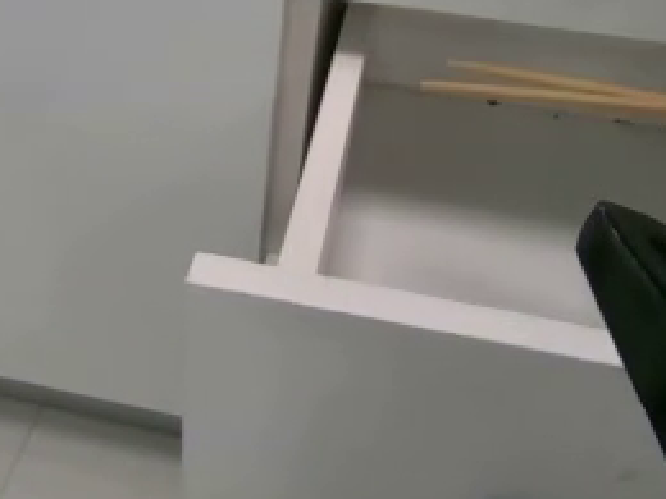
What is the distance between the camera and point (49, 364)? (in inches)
28.8 inches.
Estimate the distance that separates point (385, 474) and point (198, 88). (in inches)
11.2 inches.
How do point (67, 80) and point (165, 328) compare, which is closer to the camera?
Point (67, 80).
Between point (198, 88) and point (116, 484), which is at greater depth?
Point (116, 484).
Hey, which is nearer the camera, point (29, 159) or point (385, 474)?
Point (385, 474).
